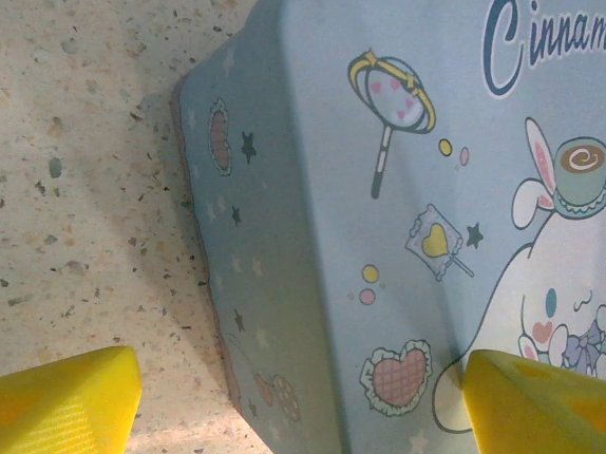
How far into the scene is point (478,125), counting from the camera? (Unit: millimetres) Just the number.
87
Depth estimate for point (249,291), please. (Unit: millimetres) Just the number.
102
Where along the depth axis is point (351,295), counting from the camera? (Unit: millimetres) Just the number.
73
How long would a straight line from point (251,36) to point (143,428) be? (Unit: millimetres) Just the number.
121
